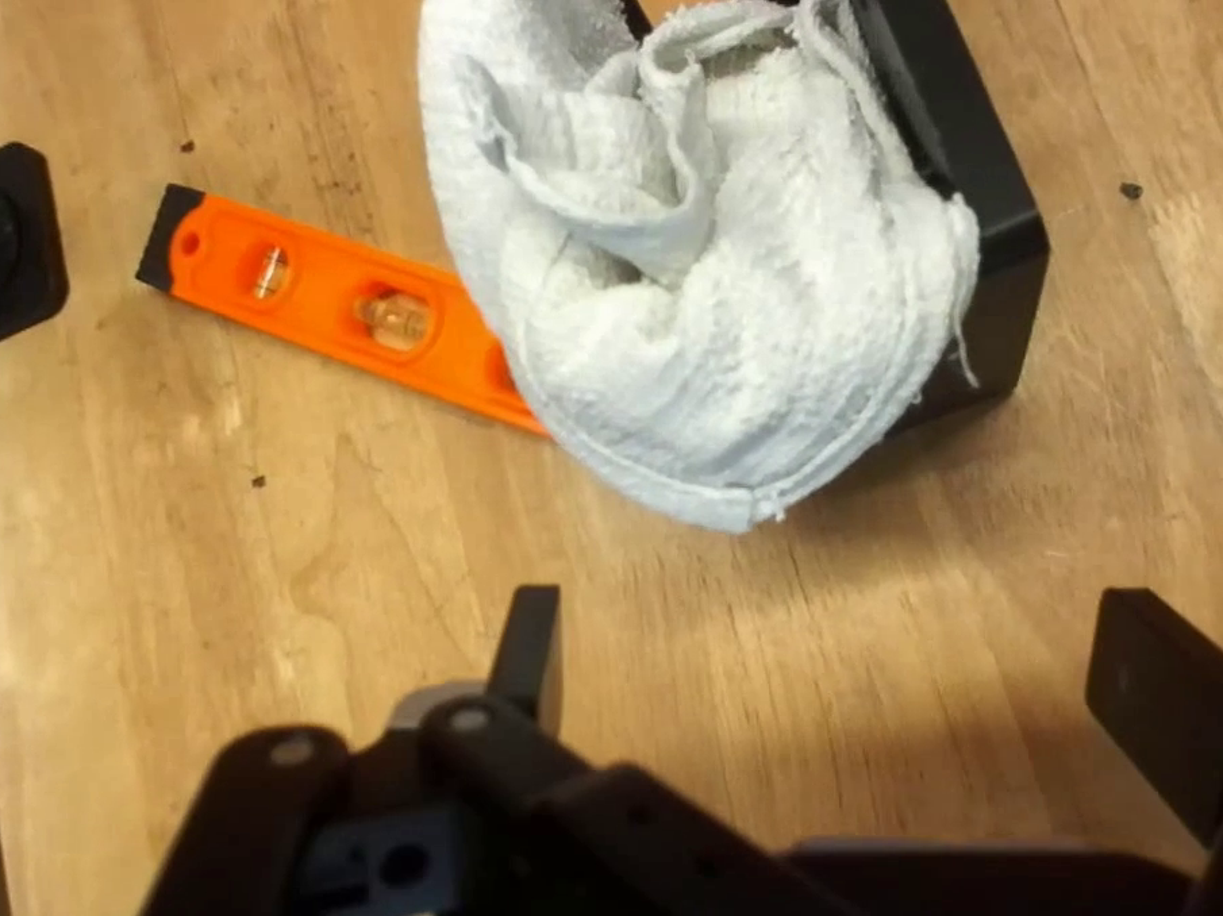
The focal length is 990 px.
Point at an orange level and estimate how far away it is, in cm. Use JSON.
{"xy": [377, 311], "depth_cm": 34.4}
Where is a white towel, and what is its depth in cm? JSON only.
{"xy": [714, 253], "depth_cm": 17.1}
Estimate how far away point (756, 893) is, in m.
0.080
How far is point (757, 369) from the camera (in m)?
0.164
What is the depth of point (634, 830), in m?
0.089
